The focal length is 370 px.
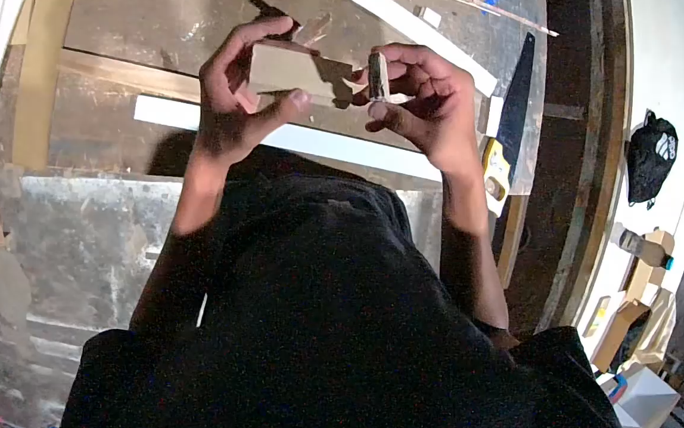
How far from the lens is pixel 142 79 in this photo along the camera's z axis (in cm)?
53.0

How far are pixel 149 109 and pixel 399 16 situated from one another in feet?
1.567

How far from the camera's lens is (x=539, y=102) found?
726 millimetres

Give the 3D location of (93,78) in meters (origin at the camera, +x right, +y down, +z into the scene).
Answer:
(-0.428, -0.227, 0.501)

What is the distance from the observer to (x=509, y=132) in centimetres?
71.7

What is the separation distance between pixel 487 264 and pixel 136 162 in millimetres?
579

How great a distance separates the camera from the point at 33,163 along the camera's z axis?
506 mm

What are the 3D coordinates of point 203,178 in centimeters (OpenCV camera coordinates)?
(-12.9, -3.2, 32.8)

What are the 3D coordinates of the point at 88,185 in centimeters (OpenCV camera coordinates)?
(-94.5, -8.0, 115.0)

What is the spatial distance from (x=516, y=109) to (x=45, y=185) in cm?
156.0

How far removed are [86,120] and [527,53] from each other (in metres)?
0.903

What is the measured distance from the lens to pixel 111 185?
3.828 feet

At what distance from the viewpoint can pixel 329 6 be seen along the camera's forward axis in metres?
0.576

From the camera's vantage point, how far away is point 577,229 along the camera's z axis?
1.180 meters

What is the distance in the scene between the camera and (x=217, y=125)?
29.3cm

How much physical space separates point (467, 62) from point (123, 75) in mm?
645

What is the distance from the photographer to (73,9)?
44.4 cm

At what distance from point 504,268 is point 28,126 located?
176.7 cm
